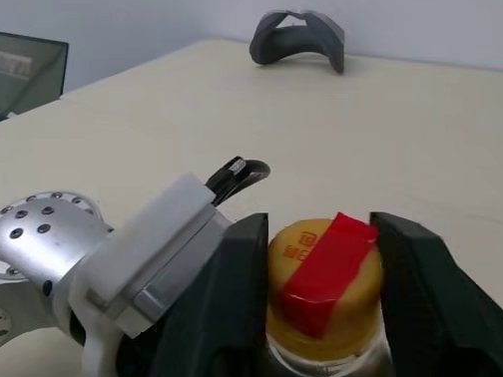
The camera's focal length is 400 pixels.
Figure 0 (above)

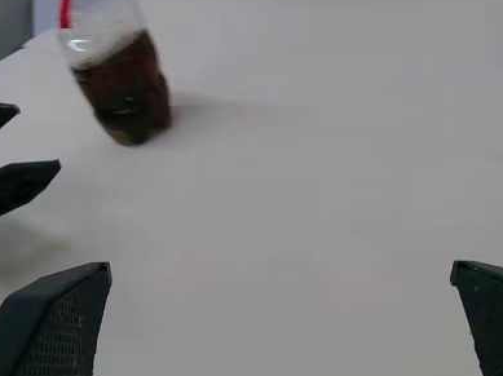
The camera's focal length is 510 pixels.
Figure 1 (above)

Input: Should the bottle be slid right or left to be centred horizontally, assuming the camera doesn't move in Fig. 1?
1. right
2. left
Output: 1
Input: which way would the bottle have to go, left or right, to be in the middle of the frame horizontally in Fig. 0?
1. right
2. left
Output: 2
